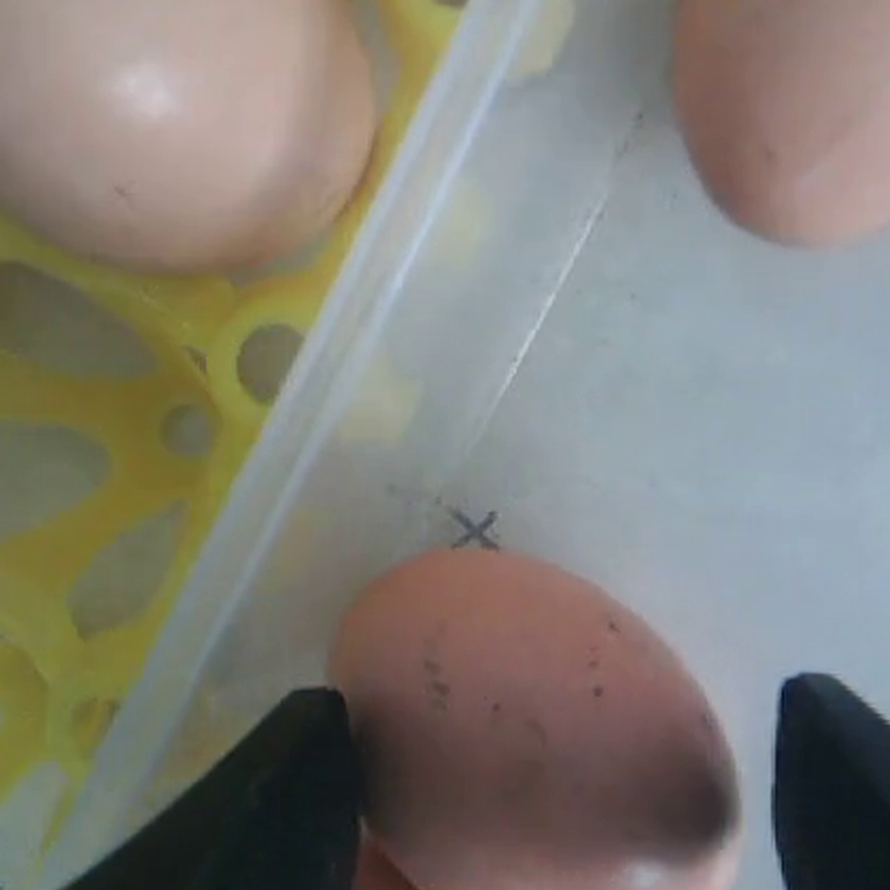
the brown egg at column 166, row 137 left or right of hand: left
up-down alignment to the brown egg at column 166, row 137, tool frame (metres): up by 0.068
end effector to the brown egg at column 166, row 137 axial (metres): 0.008
